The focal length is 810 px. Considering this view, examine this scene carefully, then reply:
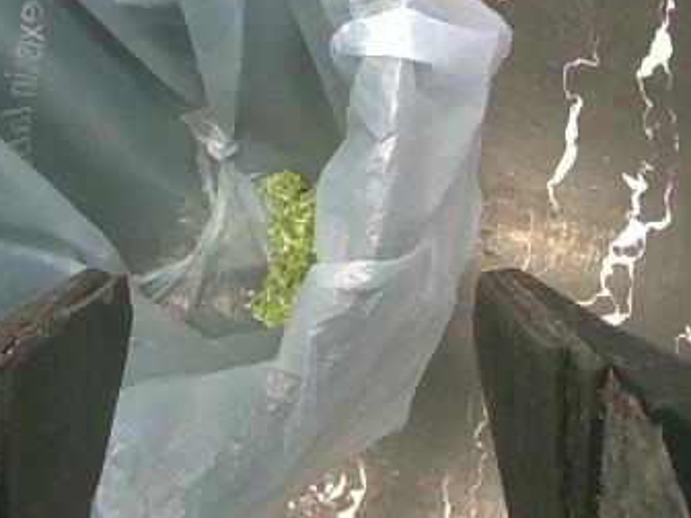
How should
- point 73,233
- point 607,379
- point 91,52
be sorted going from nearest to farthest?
point 607,379, point 91,52, point 73,233

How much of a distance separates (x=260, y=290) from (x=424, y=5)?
0.284m

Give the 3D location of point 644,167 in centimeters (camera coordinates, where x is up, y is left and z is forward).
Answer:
(4.8, -15.4, 41.8)

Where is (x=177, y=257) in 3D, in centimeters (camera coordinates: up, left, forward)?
(0.1, 9.0, 43.1)

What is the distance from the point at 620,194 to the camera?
16.52 inches

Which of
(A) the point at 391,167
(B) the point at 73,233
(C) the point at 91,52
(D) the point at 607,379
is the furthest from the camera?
(B) the point at 73,233

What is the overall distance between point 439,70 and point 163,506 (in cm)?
10.3

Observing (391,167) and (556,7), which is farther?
(556,7)

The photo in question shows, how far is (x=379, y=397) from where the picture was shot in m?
0.183

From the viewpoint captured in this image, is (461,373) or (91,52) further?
(461,373)

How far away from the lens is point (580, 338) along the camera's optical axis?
10.4 cm

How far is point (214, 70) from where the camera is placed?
1.032 ft

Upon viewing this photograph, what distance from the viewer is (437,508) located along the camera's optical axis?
1.397 feet

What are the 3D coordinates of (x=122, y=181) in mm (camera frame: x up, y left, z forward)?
(37, 108, 385)

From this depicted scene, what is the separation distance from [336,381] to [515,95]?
0.997 feet

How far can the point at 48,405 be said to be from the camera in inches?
4.56

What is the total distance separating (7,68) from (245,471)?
21.4cm

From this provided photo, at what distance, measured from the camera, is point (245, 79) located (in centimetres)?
31.3

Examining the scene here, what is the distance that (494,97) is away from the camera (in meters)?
0.430

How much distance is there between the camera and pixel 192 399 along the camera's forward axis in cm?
17.0

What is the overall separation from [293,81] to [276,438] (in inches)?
7.33

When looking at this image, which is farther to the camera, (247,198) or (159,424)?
(247,198)

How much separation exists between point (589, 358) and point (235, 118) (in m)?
0.286
